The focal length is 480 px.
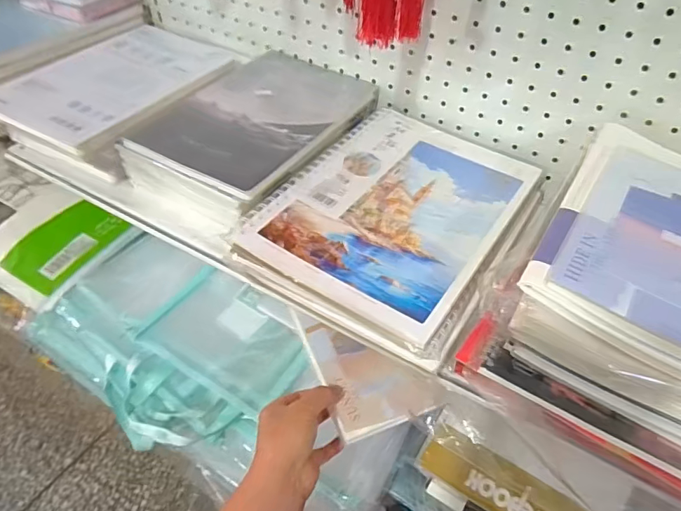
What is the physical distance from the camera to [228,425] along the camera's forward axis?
0.595 m

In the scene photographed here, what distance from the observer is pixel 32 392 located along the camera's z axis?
1.244 m

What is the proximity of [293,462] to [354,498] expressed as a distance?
6.42 inches

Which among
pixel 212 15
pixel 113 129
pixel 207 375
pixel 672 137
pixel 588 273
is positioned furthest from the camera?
pixel 212 15

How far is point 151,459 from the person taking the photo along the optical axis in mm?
1116

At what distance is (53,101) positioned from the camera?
60.1cm

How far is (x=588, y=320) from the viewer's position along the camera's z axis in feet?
1.024

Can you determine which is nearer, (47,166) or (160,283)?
(47,166)

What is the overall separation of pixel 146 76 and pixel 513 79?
450 millimetres

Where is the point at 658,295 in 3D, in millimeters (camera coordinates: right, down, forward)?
(219, 28, 310)

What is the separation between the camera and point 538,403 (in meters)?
0.371

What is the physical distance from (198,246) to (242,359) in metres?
0.183

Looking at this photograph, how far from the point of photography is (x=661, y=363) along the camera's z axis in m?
0.299

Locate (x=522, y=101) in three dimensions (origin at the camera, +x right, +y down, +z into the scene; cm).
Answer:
(20.6, -17.1, 53.0)

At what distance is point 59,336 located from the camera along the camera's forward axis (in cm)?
71.3

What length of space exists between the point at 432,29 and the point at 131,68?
38.9 centimetres

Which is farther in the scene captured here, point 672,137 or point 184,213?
point 184,213

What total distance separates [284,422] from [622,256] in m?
0.316

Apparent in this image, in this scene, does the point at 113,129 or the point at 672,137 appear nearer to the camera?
the point at 672,137

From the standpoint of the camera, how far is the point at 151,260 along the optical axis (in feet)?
2.459

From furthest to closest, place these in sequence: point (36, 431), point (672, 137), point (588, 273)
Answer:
point (36, 431) → point (672, 137) → point (588, 273)

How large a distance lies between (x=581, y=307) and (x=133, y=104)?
0.536 meters

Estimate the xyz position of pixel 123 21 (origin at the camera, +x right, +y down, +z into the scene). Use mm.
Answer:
(-317, -345, 770)
